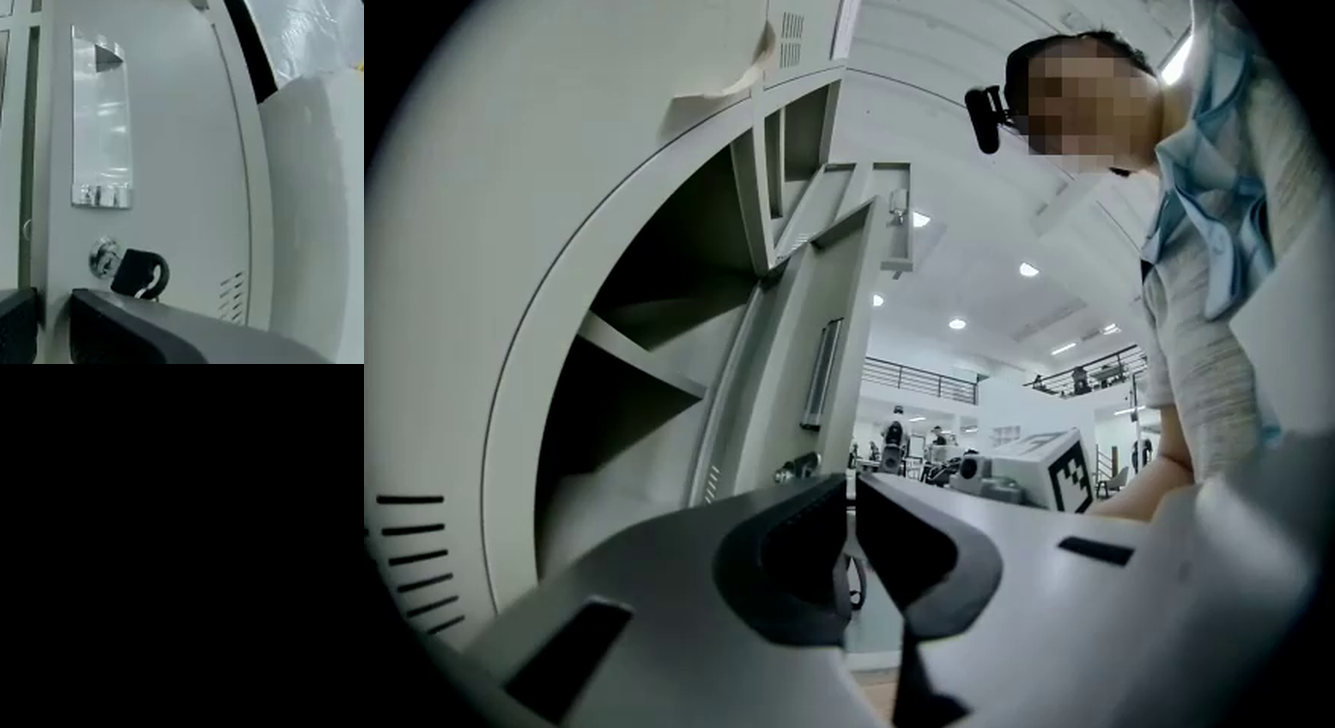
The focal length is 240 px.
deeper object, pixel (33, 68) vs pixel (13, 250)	Pixel (33, 68)
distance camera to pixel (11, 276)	20 cm
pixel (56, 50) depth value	10 cm
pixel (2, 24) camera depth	23 cm
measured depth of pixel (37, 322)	9 cm
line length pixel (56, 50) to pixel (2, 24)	25 cm
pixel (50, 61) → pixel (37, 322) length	13 cm
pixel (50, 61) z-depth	10 cm
